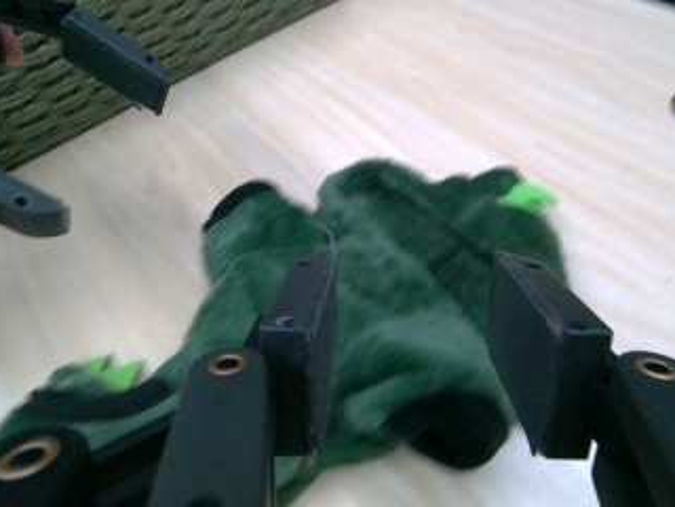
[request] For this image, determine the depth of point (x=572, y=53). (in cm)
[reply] 30.6cm
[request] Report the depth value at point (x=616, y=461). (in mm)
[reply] 63mm
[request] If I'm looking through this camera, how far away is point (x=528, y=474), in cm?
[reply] 17.2cm
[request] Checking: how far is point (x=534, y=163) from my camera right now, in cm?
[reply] 25.7cm
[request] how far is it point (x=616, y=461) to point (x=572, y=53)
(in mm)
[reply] 321mm
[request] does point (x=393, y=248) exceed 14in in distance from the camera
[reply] no
